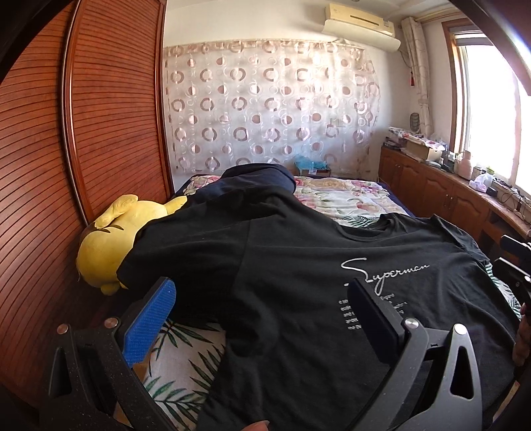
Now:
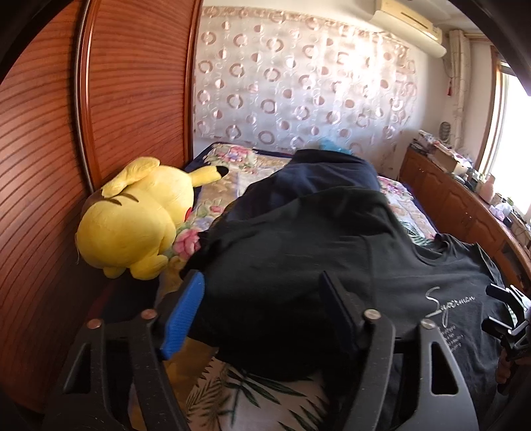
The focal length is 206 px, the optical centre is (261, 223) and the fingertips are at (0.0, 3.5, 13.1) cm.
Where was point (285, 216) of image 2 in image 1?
[194, 214]
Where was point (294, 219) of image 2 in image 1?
[202, 216]
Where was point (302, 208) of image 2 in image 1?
[209, 207]
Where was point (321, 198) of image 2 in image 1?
[222, 199]
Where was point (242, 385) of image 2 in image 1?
[168, 331]
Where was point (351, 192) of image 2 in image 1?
[245, 190]
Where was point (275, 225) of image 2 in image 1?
[186, 220]
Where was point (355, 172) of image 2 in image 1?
[261, 175]
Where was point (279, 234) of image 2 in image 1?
[188, 225]
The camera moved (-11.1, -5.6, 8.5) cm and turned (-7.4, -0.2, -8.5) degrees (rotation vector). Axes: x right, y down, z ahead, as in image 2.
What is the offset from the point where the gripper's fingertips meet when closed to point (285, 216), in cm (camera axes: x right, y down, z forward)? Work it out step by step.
Match in image 1: (194, 214)
Lens distortion: small
Corrected for the turn = (194, 214) rotated by (7.4, 0.2, 8.5) degrees = (198, 177)
Shift in x = 198 - 285 = -87 px
Pixels from centre = 198 - 261 = -63 px
Depth = (focal length * move right - pixels from centre * move ahead) / shift = (206 * (-11.1) - (-63) * 8.5) / (-87) = (-2286.6 - (-535.5)) / (-87) = -1751.1 / (-87) = 20.1 cm
Right of the camera = (x - centre x) * depth / focal length = (285 - 261) * 20.1 / 206 = 2.3 cm
Down from the camera = (y - centre y) * depth / focal length = (216 - 223) * 20.1 / 206 = -0.7 cm
From the fingertips = (right, down, depth) - fingertips = (2.3, -0.7, 20.1) - (0.0, 3.5, 13.1) = (2.3, -4.2, 7.0) cm
If I closed now, would that point be between the fingertips? no
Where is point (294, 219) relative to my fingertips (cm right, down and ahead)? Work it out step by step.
Match in image 1: (202, 216)
Lens distortion: small
Corrected for the turn = (202, 216) rotated by (7.4, 0.2, 8.5) degrees = (206, 180)
Shift in x = 206 - 294 = -88 px
Pixels from centre = 206 - 261 = -55 px
Depth = (focal length * move right - pixels from centre * move ahead) / shift = (206 * (-11.1) - (-55) * 8.5) / (-88) = (-2286.6 - (-467.5)) / (-88) = -1819.1 / (-88) = 20.7 cm
Right of the camera = (x - centre x) * depth / focal length = (294 - 261) * 20.7 / 206 = 3.3 cm
Down from the camera = (y - centre y) * depth / focal length = (219 - 223) * 20.7 / 206 = -0.4 cm
From the fingertips = (right, down, depth) - fingertips = (3.3, -0.4, 20.7) - (0.0, 3.5, 13.1) = (3.3, -3.9, 7.6) cm
If I closed now, would that point be between the fingertips? no
